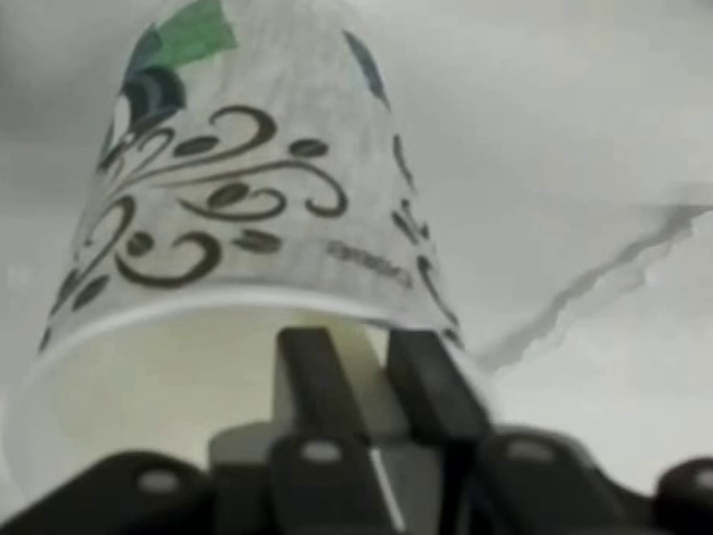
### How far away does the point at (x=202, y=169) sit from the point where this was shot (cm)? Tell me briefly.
From the lens, the point at (x=202, y=169) is about 19.9 cm away.

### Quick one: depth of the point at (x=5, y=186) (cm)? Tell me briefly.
The camera is separated from the point at (x=5, y=186) by 30.2 cm.

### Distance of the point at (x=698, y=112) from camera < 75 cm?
yep

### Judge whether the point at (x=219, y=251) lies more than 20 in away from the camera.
nope

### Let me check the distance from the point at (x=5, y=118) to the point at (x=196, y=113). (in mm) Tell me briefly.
Going straight from the point at (x=5, y=118) to the point at (x=196, y=113) covers 93 mm.

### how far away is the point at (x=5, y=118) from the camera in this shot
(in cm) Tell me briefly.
From where the picture was taken, the point at (x=5, y=118) is about 28.6 cm away.

